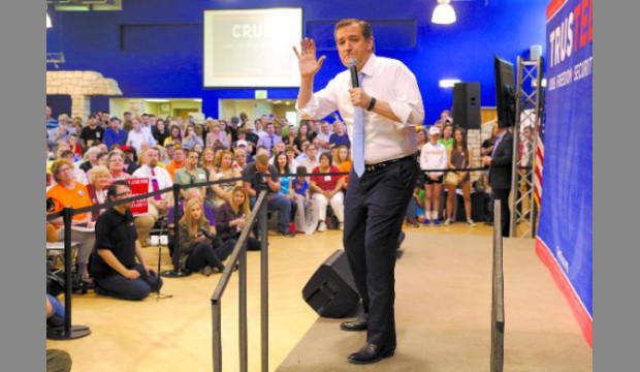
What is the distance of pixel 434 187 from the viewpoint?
34.8 ft

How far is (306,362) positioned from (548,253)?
9.58 feet

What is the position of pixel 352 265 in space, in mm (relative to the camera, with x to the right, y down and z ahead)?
(165, 401, 3609)

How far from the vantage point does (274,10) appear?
14266 millimetres

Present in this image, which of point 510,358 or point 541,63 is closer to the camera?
point 510,358

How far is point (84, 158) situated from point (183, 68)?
30.0ft

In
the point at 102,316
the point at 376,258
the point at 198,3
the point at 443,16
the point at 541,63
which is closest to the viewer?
the point at 376,258

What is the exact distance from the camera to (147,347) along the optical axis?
4773 millimetres

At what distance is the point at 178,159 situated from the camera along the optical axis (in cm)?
898

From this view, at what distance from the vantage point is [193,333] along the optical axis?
509cm

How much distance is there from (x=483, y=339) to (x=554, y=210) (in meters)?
1.83

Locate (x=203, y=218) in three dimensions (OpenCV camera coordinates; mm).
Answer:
(-1188, 333, 7270)

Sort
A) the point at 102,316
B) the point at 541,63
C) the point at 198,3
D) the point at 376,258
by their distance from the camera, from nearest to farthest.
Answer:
the point at 376,258 → the point at 102,316 → the point at 541,63 → the point at 198,3

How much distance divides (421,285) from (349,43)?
2.51 m

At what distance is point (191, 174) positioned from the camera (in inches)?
334

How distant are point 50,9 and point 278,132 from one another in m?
9.22

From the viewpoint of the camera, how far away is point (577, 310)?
4199 mm

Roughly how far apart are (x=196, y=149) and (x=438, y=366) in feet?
23.4

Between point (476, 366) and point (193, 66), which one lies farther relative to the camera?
point (193, 66)

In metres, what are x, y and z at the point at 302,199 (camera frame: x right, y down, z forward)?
(-0.23, 0.19, 9.63)

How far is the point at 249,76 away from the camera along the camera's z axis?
14.2 metres

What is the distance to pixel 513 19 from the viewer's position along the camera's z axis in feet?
53.5
